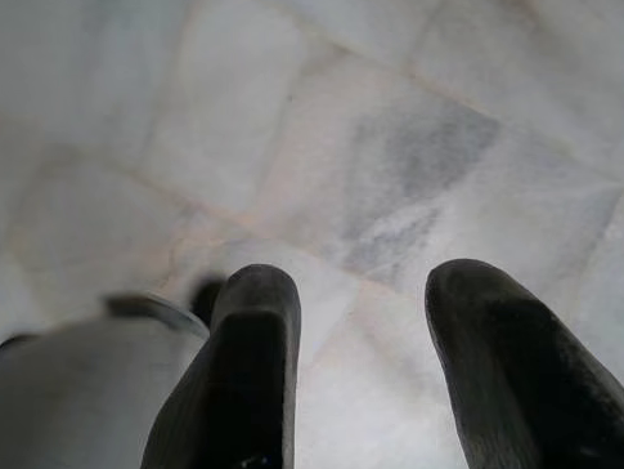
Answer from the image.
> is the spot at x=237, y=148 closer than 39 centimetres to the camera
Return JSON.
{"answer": false}
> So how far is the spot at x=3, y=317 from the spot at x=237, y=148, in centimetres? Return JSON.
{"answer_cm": 35}
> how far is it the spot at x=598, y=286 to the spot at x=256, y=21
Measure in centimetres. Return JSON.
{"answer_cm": 55}
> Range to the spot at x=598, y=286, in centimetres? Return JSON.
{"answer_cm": 69}
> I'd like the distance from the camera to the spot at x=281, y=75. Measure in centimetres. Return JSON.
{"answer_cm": 65}
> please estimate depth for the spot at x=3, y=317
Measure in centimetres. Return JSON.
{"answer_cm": 61}
